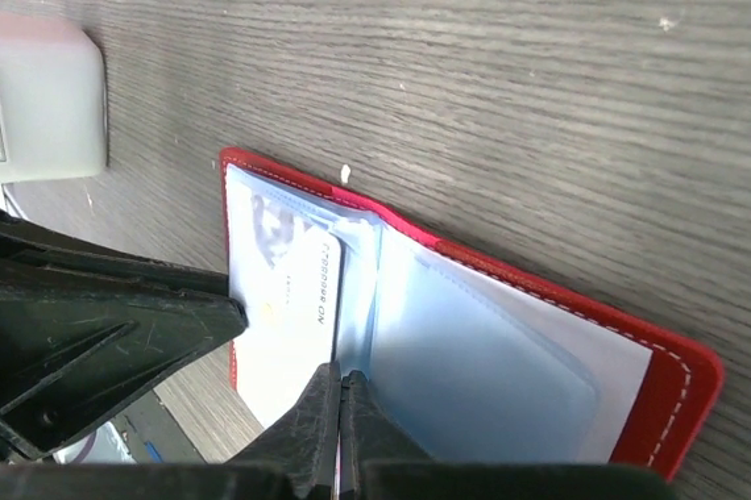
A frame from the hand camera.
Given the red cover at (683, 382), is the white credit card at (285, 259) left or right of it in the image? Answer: left
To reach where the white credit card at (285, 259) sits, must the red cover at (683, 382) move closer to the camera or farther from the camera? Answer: farther
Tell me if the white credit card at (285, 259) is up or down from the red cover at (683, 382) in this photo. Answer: up
